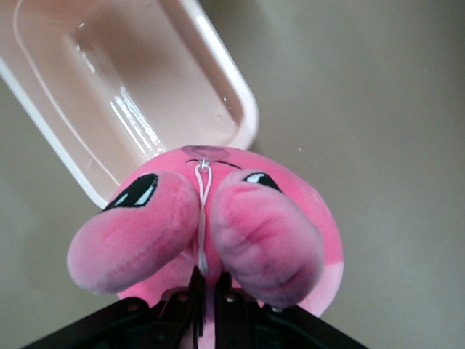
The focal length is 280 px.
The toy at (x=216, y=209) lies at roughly 11.4 cm from the camera.
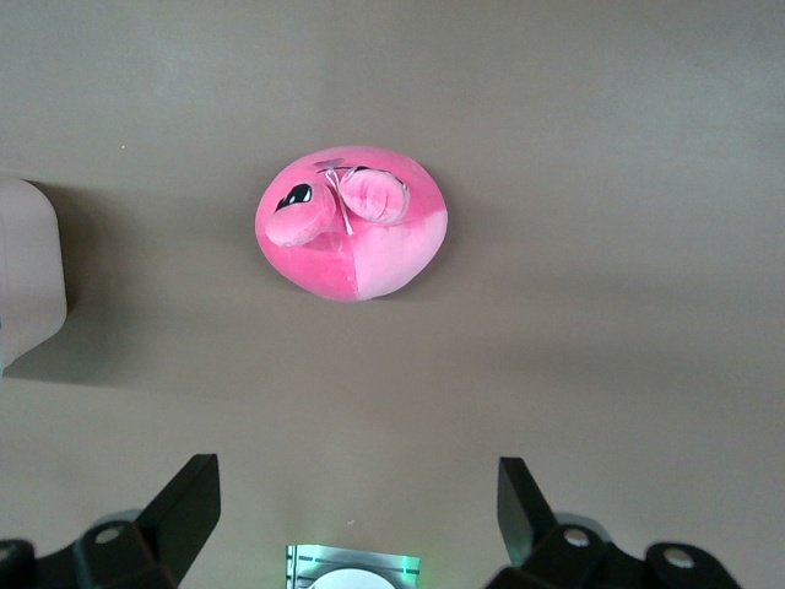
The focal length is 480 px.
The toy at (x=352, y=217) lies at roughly 39.4 cm from the camera.
